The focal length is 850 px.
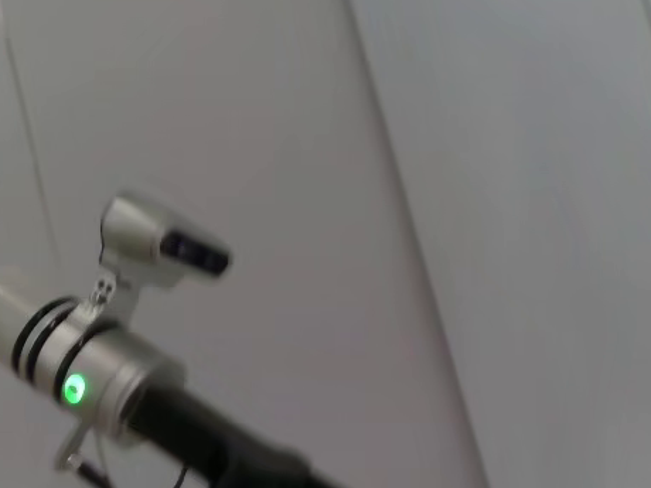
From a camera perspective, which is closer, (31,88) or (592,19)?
(592,19)

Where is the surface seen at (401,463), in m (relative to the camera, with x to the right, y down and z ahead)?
(0.077, 0.223, 0.875)

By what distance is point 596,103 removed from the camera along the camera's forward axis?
0.605m

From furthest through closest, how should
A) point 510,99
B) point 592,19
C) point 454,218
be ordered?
1. point 454,218
2. point 510,99
3. point 592,19

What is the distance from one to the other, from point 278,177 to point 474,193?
200 millimetres

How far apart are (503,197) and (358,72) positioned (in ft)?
0.795

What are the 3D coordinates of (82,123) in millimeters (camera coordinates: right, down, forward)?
(-218, -109, 786)

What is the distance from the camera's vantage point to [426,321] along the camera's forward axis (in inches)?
35.41

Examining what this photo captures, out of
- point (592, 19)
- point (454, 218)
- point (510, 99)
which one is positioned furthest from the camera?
point (454, 218)

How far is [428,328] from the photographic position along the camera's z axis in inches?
35.40

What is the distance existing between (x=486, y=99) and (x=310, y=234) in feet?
0.770

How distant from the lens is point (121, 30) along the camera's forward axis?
0.806 meters

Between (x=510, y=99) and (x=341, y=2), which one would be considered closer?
(x=510, y=99)

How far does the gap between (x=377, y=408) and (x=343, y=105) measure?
0.312 m

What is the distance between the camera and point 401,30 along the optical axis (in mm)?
814

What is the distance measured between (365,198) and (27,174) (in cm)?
32.3

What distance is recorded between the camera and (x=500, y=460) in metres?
0.853

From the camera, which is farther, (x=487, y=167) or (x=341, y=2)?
(x=341, y=2)

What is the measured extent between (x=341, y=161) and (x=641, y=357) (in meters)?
0.371

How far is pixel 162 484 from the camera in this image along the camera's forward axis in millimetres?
788

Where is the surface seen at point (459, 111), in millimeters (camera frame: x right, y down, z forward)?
(120, -120, 763)

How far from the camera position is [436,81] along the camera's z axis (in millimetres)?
783

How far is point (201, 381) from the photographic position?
80.8 centimetres
